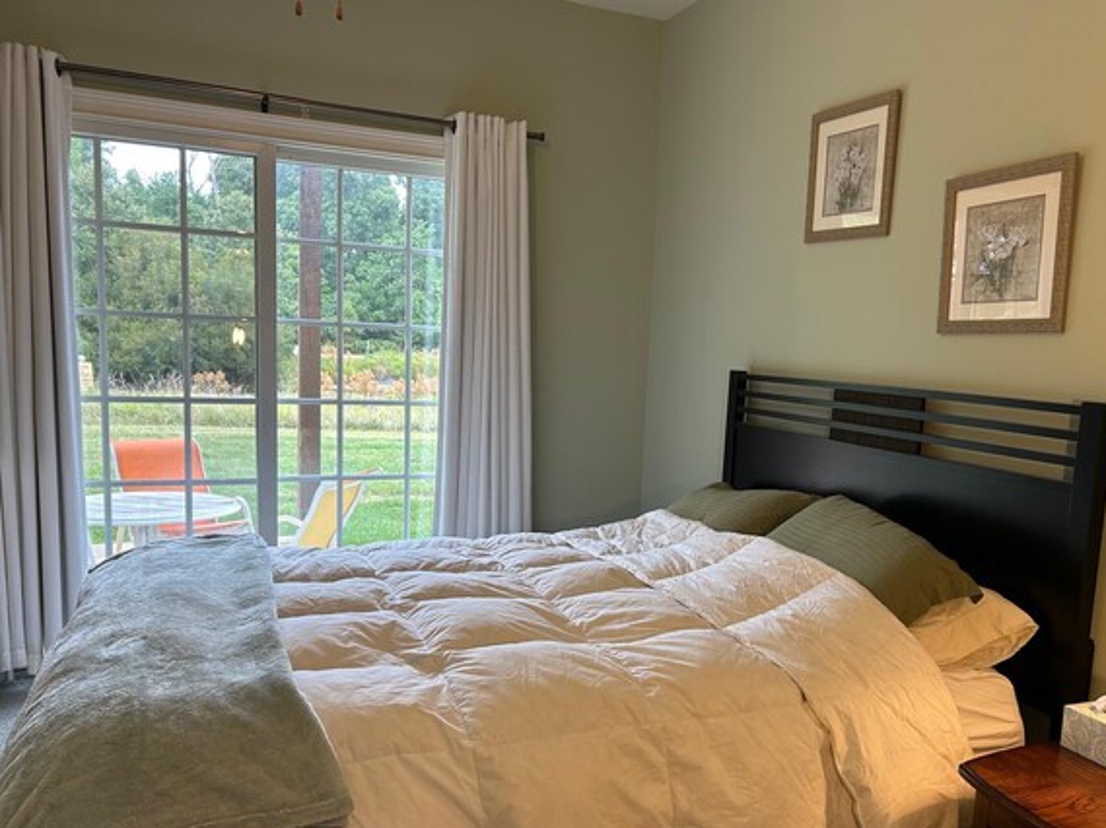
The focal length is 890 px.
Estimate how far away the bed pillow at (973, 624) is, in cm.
210.4
